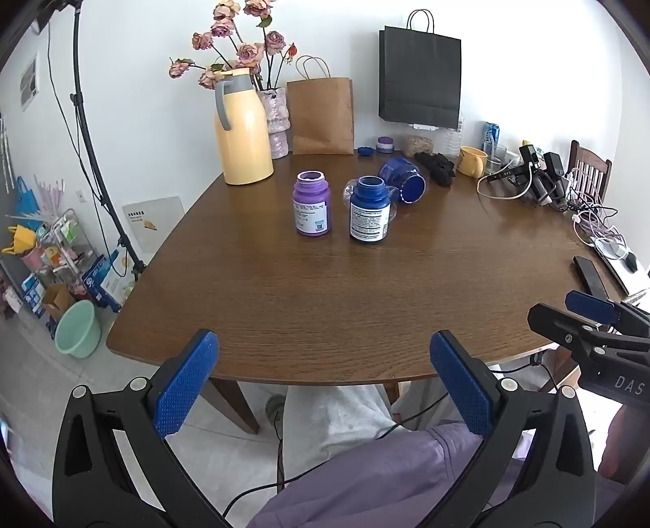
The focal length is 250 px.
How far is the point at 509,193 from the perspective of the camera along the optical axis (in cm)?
56.5

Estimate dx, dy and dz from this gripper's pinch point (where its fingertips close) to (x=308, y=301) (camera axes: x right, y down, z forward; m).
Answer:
(-0.016, 0.019, 0.182)

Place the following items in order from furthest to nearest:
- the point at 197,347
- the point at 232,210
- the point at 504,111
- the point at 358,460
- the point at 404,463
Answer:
the point at 504,111 → the point at 232,210 → the point at 358,460 → the point at 404,463 → the point at 197,347

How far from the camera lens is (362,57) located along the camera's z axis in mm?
608

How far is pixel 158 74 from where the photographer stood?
1.997 ft

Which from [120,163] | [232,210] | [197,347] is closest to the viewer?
[197,347]

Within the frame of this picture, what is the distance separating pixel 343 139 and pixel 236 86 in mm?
392

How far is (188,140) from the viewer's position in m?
0.81

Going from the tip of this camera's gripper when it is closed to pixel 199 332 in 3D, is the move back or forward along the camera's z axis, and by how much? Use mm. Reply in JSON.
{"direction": "back", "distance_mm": 33}

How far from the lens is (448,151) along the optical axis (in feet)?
2.58

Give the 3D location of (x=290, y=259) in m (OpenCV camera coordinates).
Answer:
(-0.048, 0.001, 0.376)

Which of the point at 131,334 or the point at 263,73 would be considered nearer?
the point at 131,334

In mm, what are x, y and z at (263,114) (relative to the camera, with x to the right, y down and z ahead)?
(-150, -367, 548)

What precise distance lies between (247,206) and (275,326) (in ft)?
1.05

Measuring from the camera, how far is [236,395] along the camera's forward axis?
1.915 feet

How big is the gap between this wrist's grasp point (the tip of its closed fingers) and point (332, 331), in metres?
0.15

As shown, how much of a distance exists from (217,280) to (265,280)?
0.07m

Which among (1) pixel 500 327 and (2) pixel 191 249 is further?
(2) pixel 191 249

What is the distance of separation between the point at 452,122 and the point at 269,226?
66.1 cm

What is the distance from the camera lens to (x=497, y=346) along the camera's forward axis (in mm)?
236

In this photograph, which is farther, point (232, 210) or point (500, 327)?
point (232, 210)

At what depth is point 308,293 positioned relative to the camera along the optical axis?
1.059 feet

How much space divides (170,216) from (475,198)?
1.22 metres

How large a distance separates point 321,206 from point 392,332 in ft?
0.71

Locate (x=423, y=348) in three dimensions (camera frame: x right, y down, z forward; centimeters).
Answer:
(11.3, 10.0, 25.1)

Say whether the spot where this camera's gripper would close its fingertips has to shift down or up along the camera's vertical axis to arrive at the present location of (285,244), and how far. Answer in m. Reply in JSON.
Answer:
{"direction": "up", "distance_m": 0.059}

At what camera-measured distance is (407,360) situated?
0.24 meters
